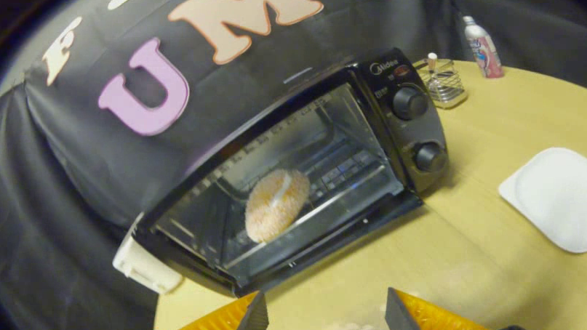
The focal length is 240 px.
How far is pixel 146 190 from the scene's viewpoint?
717 millimetres

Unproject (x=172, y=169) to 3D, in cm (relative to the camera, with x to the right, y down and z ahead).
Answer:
(-39.2, 0.1, 70.6)

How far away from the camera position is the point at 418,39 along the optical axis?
0.607m

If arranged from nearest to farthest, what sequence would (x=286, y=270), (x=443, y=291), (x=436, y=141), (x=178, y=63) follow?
1. (x=443, y=291)
2. (x=436, y=141)
3. (x=286, y=270)
4. (x=178, y=63)

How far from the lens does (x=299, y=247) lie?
0.799 ft

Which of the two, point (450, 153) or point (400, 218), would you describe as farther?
point (450, 153)

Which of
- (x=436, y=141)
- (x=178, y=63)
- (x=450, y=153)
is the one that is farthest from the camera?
(x=178, y=63)

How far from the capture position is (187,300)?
0.340 m

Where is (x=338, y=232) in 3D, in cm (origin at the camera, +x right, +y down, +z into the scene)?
(4.6, 8.1, 23.5)

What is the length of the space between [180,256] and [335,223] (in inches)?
6.82

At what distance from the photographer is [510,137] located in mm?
229

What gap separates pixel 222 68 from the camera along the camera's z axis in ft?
1.957

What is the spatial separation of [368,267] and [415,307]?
13.2 centimetres

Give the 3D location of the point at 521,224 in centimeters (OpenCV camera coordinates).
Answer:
(21.5, 5.3, 14.1)

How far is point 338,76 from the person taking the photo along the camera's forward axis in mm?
181

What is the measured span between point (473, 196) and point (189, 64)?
719mm

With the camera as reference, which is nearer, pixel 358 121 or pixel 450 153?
pixel 358 121

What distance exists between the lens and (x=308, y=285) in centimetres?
24.1

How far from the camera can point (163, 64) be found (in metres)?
0.555

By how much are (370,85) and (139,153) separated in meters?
0.743

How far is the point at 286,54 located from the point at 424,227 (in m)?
0.603

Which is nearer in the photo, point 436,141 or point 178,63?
point 436,141

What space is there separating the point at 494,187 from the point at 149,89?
81.7cm
